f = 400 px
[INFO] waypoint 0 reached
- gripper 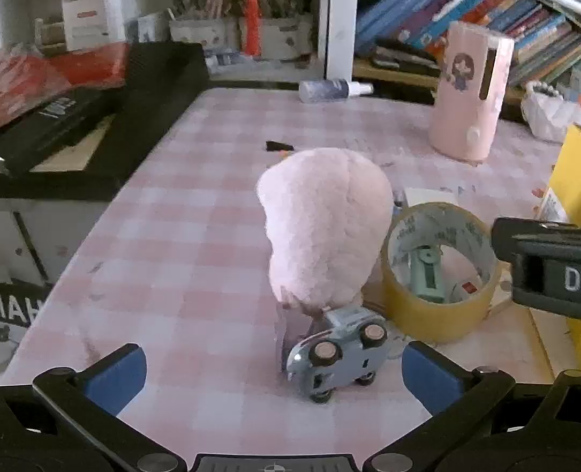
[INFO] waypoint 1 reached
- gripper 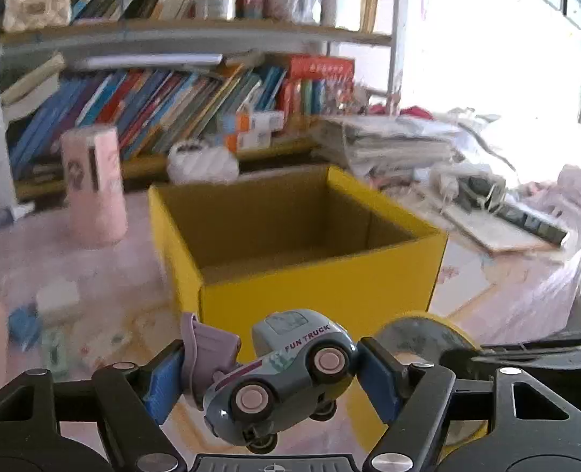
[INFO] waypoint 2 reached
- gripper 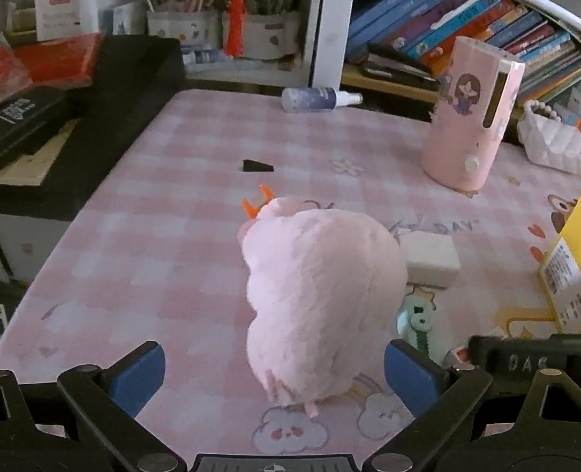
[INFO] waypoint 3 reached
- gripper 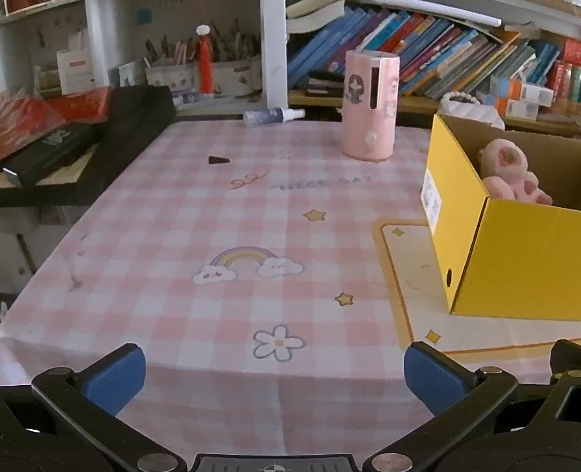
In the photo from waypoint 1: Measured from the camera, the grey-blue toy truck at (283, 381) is 117mm away.
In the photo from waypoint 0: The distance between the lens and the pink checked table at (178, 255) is 308mm.
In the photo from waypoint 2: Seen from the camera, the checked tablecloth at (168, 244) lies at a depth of 308mm.
